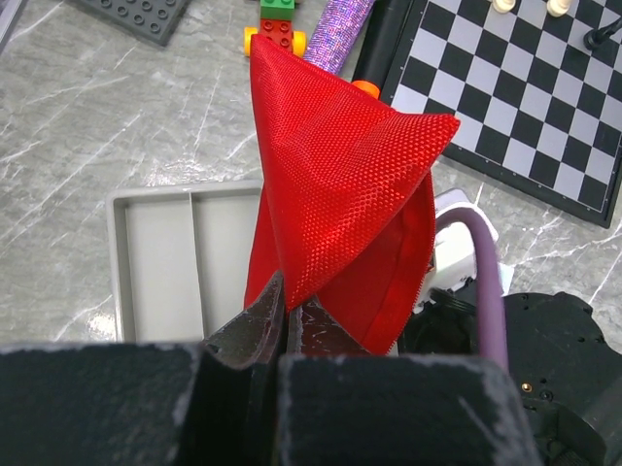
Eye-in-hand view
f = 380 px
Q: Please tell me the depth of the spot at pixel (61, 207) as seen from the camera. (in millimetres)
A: Approximately 350 millimetres.
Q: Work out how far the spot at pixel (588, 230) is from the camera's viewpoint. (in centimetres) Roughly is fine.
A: It's roughly 46 centimetres from the lens.
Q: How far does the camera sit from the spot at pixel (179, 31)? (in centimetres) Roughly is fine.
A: About 38 centimetres.
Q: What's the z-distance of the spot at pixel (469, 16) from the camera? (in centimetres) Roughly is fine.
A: I'd say 43 centimetres.
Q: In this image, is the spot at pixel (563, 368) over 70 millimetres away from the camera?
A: Yes.
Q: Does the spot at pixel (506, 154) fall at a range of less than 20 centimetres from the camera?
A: No.
